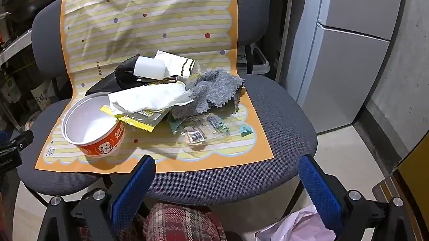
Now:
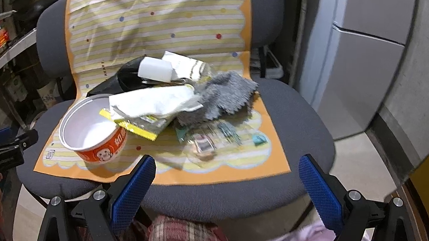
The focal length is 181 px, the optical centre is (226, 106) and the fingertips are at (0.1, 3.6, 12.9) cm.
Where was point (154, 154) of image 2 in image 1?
[150, 146]
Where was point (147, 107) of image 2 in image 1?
[144, 103]
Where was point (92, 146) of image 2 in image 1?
[94, 140]
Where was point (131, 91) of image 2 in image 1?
[128, 89]
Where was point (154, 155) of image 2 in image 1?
[150, 146]
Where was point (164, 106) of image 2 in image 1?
[159, 101]
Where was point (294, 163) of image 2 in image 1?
[278, 152]
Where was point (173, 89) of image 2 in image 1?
[166, 86]
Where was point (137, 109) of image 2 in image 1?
[135, 105]
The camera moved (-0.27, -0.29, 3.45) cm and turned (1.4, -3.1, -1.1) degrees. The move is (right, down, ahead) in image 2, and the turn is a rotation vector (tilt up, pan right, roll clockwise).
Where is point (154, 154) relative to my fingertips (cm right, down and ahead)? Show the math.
In image 1: (150, 146)
Lens distortion: small
Corrected for the turn = (150, 146) rotated by (-1.4, 3.1, 1.1) degrees = (160, 148)
Shift in x = 160 − 154 = 6 px, too small to triangulate
Depth ≈ 29.7 cm
Right of the camera ≈ -12.8 cm
Down from the camera ≈ 8.5 cm
From the fingertips = (right, down, depth) − fingertips = (-12.8, 8.5, 29.7) − (0.1, 3.6, 12.9) = (-12.9, 4.9, 16.8) cm
Between the fingers? no
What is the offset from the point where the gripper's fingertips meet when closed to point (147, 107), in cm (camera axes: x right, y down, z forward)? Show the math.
In image 1: (144, 103)
Lens distortion: small
Corrected for the turn = (144, 103) rotated by (-1.4, 3.1, 1.1) degrees = (156, 106)
Shift in x = 156 − 147 = 9 px, too small to triangulate
Depth ≈ 26.1 cm
Right of the camera ≈ -12.2 cm
Down from the camera ≈ 0.1 cm
From the fingertips = (right, down, depth) − fingertips = (-12.2, 0.1, 26.1) − (0.1, 3.6, 12.9) = (-12.3, -3.5, 13.2) cm
Between the fingers? no
